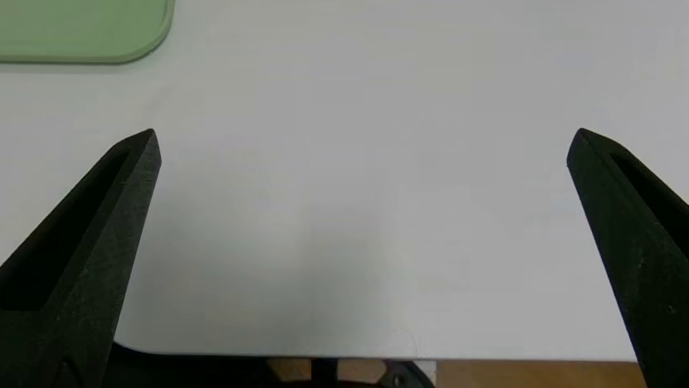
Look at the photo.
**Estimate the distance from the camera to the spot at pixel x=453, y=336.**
28.0 centimetres

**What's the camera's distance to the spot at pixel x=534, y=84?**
33.7 centimetres

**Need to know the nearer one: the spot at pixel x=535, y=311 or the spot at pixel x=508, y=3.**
the spot at pixel x=535, y=311

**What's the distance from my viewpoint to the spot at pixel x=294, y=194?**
30.1 centimetres

